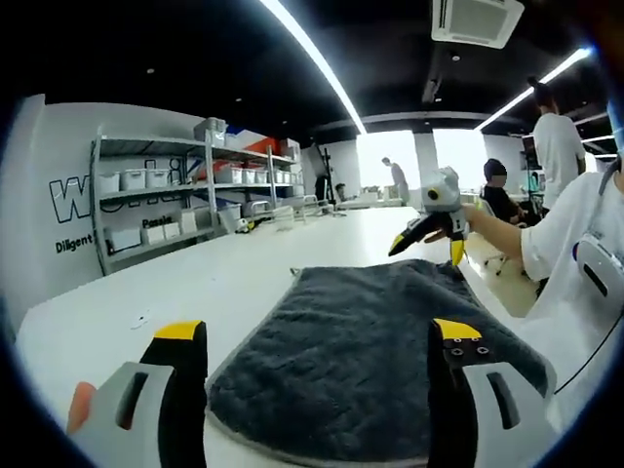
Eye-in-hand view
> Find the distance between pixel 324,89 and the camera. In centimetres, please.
326 centimeters
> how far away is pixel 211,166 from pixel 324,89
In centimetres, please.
261 centimeters
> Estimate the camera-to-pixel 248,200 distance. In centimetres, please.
396 centimeters
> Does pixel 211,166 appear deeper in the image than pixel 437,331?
Yes
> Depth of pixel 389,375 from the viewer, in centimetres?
14 centimeters
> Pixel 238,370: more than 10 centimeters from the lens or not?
Yes
